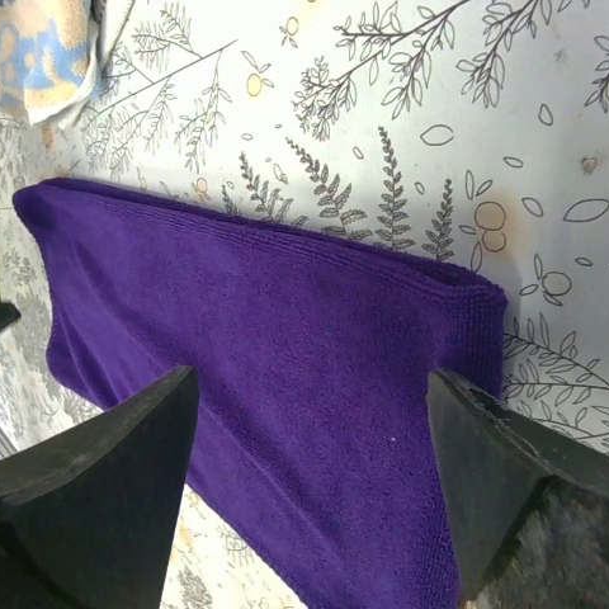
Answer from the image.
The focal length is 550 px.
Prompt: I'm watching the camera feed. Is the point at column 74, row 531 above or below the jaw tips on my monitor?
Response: Below

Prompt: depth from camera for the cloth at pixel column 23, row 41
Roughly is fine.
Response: 335 mm

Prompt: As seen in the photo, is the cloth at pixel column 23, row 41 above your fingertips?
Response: Yes

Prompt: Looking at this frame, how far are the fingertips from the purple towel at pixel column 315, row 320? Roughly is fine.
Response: 51 mm

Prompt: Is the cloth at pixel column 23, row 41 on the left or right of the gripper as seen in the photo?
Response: Left

